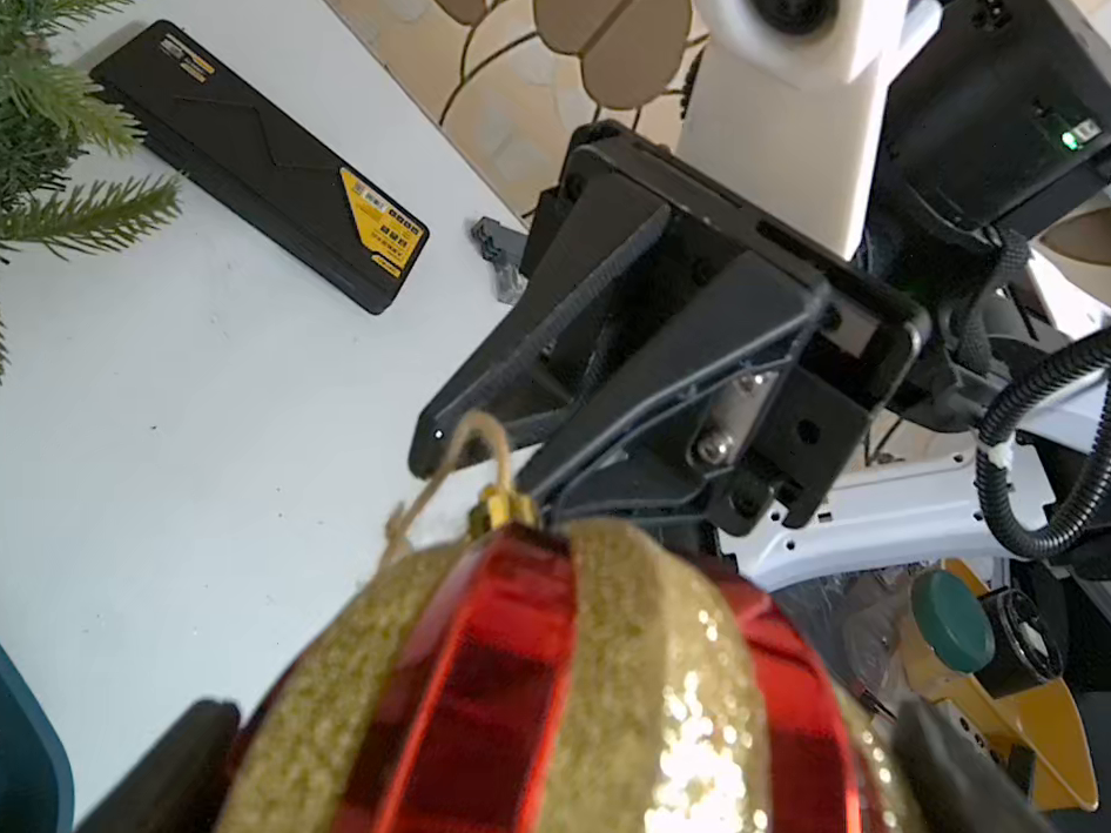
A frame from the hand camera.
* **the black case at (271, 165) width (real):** 8.6 cm
